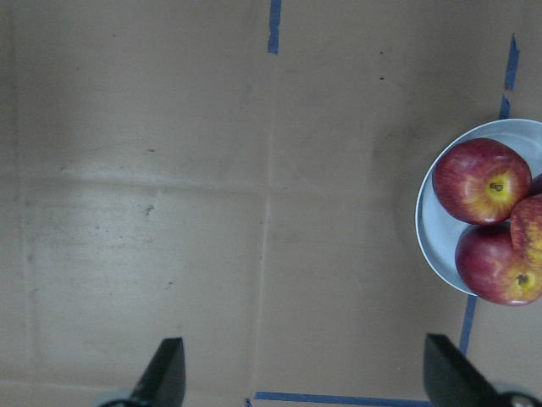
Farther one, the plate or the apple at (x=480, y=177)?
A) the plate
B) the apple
A)
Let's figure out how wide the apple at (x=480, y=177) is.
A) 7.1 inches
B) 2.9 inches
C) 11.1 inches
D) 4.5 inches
B)
